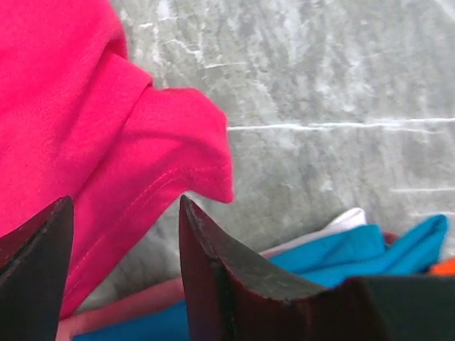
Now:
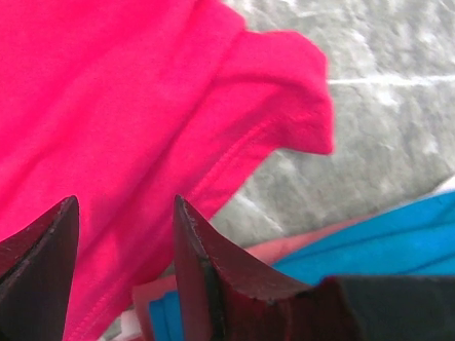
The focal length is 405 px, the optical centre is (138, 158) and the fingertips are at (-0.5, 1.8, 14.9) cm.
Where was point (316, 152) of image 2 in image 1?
[217, 200]
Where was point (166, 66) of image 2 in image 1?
[74, 120]
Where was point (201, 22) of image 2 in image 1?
[106, 79]
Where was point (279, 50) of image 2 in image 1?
[180, 109]
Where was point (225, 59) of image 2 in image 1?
[130, 115]
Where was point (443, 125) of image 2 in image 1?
[337, 166]
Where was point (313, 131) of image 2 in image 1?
[214, 181]
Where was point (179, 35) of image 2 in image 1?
[85, 91]
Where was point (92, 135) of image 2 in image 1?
out of view
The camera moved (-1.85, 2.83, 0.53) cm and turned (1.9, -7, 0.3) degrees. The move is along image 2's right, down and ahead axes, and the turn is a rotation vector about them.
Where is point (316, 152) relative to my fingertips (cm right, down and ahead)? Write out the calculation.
Same point in image 1: (217, 200)
Lens distortion: small
Corrected for the turn = (217, 200) rotated by (-1.9, 7, -0.3) degrees = (271, 215)
Shift in y = 215 - 152 = 63 px
Pixels from centre = 215 - 158 = 57 px
Depth = (focal length * move down - pixels from centre * move ahead) / shift = (405 * 2.83 - 57 * 0.53) / 63 = (1146.15 - 30.21) / 63 = 1115.94 / 63 = 17.7 cm
Right of the camera = (x - centre x) * depth / focal length = (316 - 138) * 17.7 / 405 = 7.8 cm
Down from the camera = (y - centre y) * depth / focal length = (152 - 158) * 17.7 / 405 = -0.3 cm
From the fingertips = (right, down, depth) - fingertips = (7.8, -0.3, 17.7) - (-0.5, 1.8, 14.9) = (8.3, -2.1, 2.8) cm
Would the fingertips close on that exact spot? no
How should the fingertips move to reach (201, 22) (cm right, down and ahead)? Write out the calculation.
Same point in image 1: (106, 79)
Lens distortion: small
Corrected for the turn = (106, 79) rotated by (-1.9, 7, -0.3) degrees = (155, 93)
Shift in y = 93 - 22 = 71 px
Pixels from centre = 93 - 158 = -65 px
Depth = (focal length * move down - pixels from centre * move ahead) / shift = (405 * 2.83 - (-65) * 0.53) / 71 = (1146.15 - (-34.45)) / 71 = 1180.6 / 71 = 16.6 cm
Right of the camera = (x - centre x) * depth / focal length = (201 - 138) * 16.6 / 405 = 2.6 cm
Down from the camera = (y - centre y) * depth / focal length = (22 - 158) * 16.6 / 405 = -5.6 cm
From the fingertips = (right, down, depth) - fingertips = (2.6, -5.6, 16.6) - (-0.5, 1.8, 14.9) = (3.1, -7.4, 1.7) cm
Would the fingertips close on that exact spot? no
